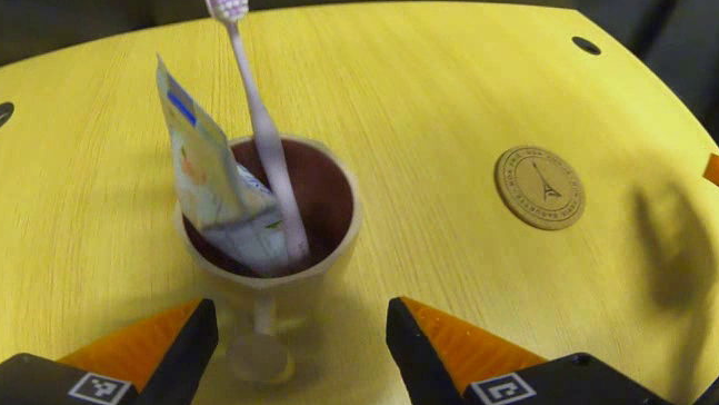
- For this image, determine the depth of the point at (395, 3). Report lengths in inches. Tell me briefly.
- It's roughly 15.9 inches from the lens.
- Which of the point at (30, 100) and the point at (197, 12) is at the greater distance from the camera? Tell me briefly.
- The point at (197, 12) is deeper.
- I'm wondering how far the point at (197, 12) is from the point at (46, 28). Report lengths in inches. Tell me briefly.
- Just about 7.8 inches.
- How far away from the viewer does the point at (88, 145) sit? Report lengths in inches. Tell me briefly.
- The point at (88, 145) sits about 9.0 inches away.
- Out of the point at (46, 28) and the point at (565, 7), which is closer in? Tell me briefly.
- Pretty sure it's the point at (46, 28).
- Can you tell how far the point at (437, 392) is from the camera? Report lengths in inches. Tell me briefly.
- It's about 3.8 inches away.
